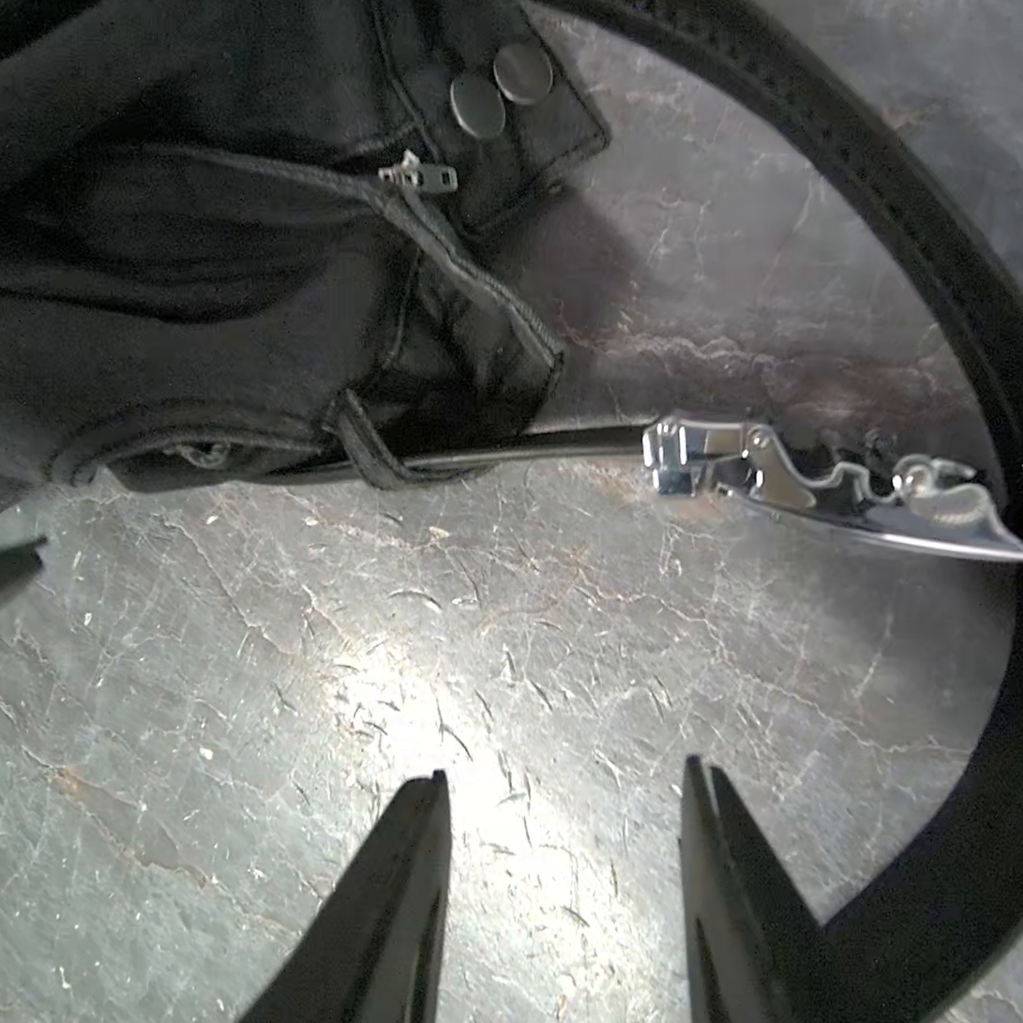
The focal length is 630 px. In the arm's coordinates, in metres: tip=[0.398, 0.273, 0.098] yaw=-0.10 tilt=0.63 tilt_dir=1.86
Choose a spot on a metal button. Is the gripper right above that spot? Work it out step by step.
Metal button: at (481, 112)
Spot straight below the gripper: (640, 709)
Offset right in the image ~ -0.039 m
Offset up in the image ~ 0.156 m
Image right, in the arm's axes = (cos(yaw), sin(yaw)) = (cos(-0.10), sin(-0.10)) = (0.995, -0.100)
Image up, in the arm's axes = (-sin(yaw), cos(yaw)) = (0.100, 0.995)
Move = offset right * image right + offset up * image up = -0.039 * (0.995, -0.100) + 0.156 * (0.100, 0.995) = (-0.023, 0.159) m
New position = tip + move = (0.398, 0.273) + (-0.023, 0.159) = (0.375, 0.432) m
Distance to move = sqrt((-0.023)**2 + 0.159**2) = 0.161 m
Lined up (within 0.02 m)? 0.161 >= 0.02, so no
